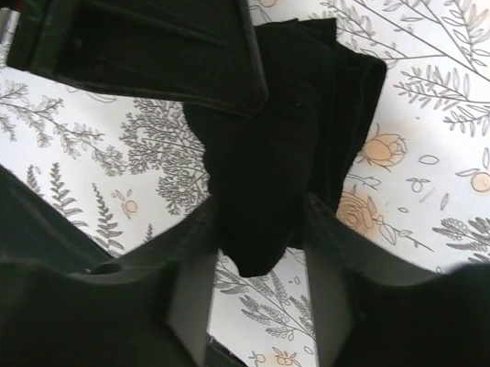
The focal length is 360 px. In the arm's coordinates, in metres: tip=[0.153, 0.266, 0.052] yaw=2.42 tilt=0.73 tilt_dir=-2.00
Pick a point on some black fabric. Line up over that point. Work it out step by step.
Black fabric: pixel (286, 153)
Spot straight below the gripper: (261, 203)
Error right in the image: about 0.010 m
Error up in the image: about 0.022 m
Image right, in the arm's axes = (cos(yaw), sin(yaw)) = (cos(2.42), sin(2.42)) = (-0.751, 0.661)
Image up, in the arm's axes = (-sin(yaw), cos(yaw)) = (-0.661, -0.751)
Move = error right * image right + error up * image up = 0.010 * (-0.751, 0.661) + 0.022 * (-0.661, -0.751) = (-0.022, -0.010) m
Goal = tip + move = (0.153, 0.266) + (-0.022, -0.010) = (0.131, 0.256) m
Distance to move = sqrt((-0.022)^2 + (-0.010)^2) = 0.024 m
Already lined up (within 0.02 m)? 0.024 >= 0.02, so no
